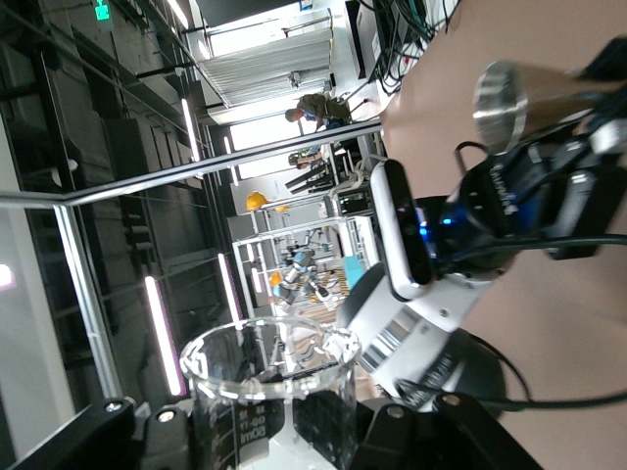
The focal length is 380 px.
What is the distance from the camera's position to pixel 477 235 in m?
0.246

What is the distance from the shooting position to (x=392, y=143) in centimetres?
120.7

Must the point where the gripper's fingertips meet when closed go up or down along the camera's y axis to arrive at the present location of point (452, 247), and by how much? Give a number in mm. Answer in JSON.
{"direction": "up", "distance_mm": 52}

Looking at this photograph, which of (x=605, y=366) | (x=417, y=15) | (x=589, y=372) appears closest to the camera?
(x=605, y=366)

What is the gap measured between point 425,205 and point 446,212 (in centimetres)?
1.8

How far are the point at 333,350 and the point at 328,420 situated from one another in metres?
0.031

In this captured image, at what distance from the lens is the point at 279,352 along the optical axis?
0.451 feet

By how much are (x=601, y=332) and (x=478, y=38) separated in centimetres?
43.7

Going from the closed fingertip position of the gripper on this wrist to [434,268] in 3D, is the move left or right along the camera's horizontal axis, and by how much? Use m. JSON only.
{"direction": "right", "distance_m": 0.090}

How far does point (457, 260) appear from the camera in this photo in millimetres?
248

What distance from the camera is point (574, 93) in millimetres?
207

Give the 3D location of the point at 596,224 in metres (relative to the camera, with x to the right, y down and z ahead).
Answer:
(0.160, -0.007, 0.215)

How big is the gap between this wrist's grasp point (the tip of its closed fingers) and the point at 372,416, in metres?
0.058

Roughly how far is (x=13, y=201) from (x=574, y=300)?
4.538ft

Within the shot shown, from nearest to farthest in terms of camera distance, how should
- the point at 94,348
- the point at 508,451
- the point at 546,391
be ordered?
the point at 508,451, the point at 546,391, the point at 94,348

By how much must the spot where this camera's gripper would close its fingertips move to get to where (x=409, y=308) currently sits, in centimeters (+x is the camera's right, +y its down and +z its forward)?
(8.0, -0.7, 11.3)

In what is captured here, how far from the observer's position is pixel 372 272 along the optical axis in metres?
0.301

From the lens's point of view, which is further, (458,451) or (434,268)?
(434,268)

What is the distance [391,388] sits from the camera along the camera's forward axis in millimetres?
275

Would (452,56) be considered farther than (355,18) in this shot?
No

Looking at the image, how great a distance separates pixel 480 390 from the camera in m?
0.262

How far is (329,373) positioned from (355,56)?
4.288ft

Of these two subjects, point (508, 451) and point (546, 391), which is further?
point (546, 391)

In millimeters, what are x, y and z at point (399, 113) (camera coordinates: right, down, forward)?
(234, -346, 1058)

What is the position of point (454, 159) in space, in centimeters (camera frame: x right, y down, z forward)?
(27.6, -15.4, 75.3)

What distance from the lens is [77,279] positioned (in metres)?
1.312

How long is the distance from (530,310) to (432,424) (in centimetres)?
57.6
